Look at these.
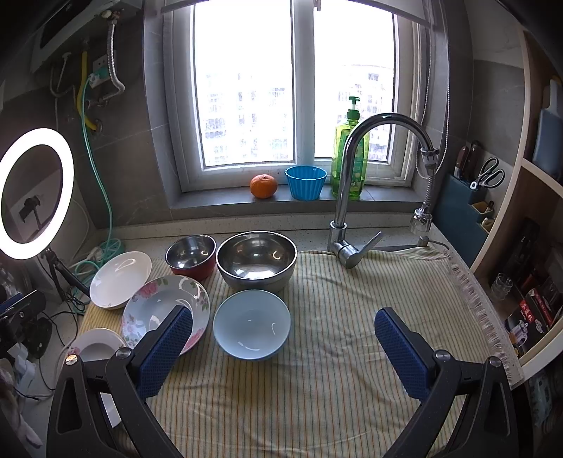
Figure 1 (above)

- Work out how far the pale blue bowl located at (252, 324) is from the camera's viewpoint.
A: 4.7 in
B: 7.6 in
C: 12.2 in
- C
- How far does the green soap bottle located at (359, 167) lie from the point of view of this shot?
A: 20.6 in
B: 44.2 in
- A
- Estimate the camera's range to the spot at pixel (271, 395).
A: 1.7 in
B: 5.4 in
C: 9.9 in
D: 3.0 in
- C
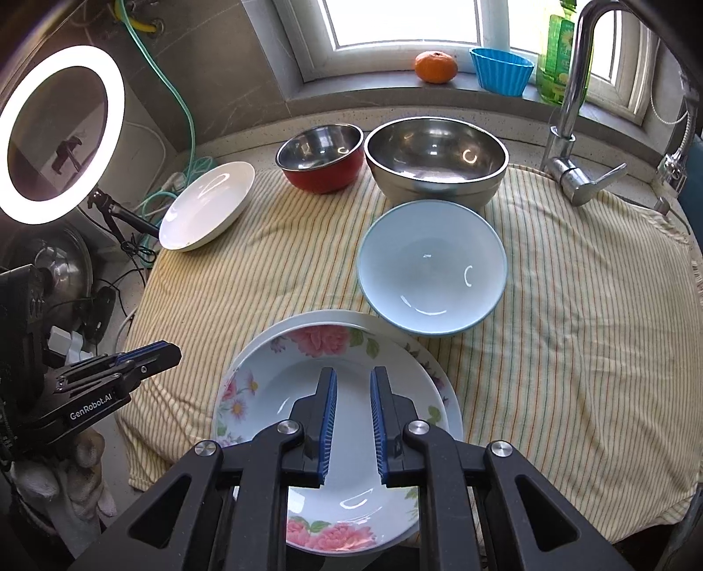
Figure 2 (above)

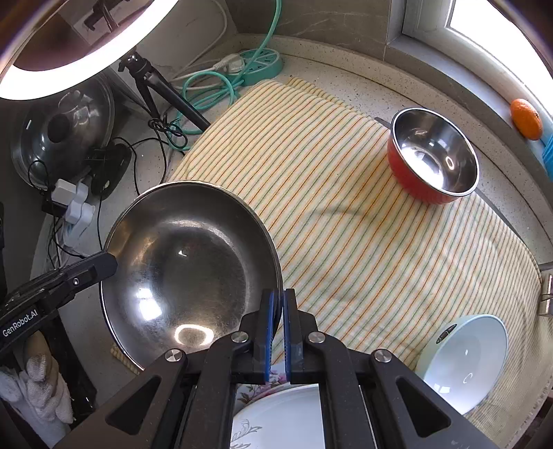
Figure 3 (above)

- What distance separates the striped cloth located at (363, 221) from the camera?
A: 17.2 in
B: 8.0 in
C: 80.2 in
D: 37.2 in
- B
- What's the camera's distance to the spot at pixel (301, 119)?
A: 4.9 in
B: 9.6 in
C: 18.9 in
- B
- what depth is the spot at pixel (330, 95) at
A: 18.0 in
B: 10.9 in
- B
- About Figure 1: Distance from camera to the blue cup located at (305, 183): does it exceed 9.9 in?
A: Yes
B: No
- A
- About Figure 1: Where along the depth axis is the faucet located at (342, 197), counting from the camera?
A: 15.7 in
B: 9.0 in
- A
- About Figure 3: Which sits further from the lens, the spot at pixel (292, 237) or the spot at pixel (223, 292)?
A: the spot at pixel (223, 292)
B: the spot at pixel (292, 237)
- B
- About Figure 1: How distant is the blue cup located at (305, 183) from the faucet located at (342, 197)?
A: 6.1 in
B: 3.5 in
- A
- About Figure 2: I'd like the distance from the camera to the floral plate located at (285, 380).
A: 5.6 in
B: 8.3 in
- B
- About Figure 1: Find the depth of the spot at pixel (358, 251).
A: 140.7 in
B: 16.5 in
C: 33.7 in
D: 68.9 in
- B
